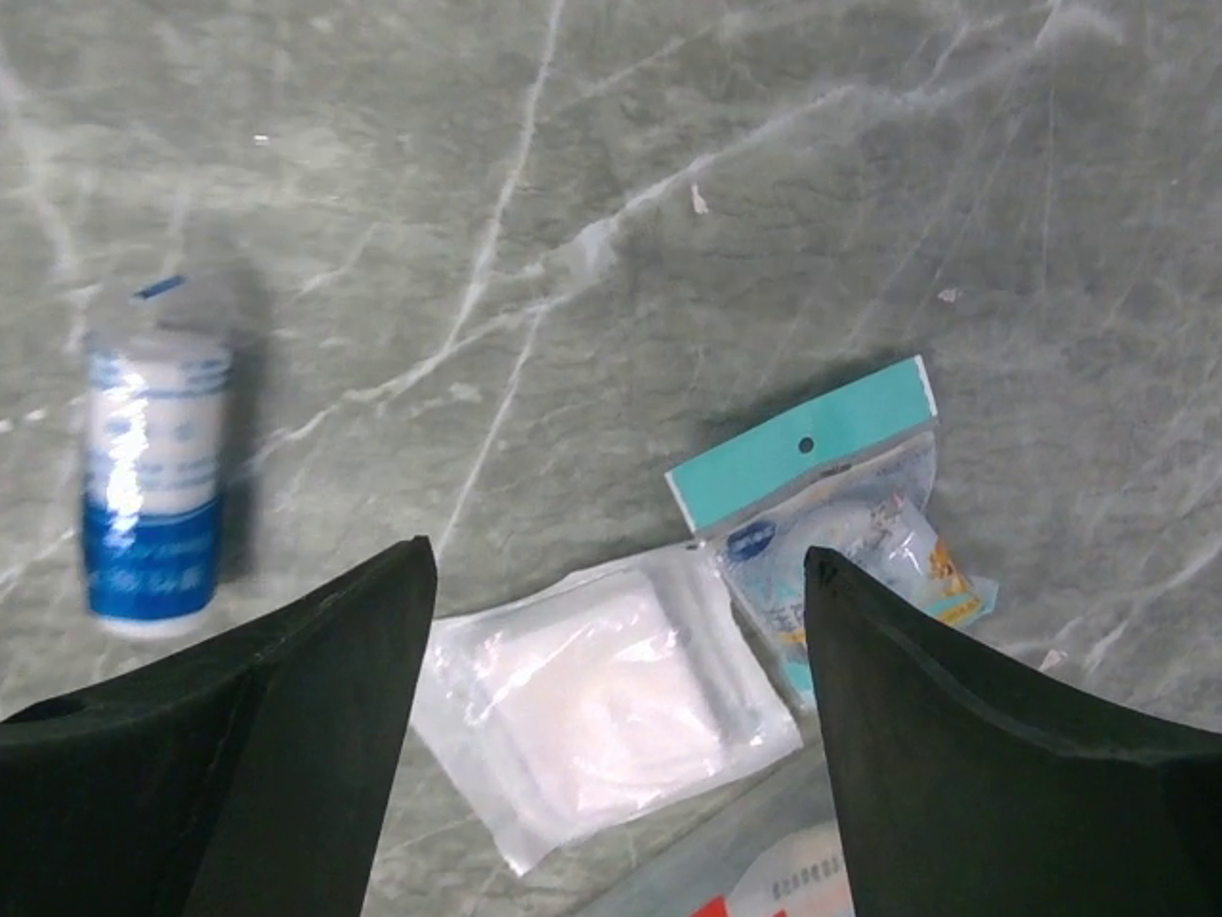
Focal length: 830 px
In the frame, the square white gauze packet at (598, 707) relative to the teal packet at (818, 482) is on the left.
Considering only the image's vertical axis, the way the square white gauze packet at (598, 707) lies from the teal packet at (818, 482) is down.
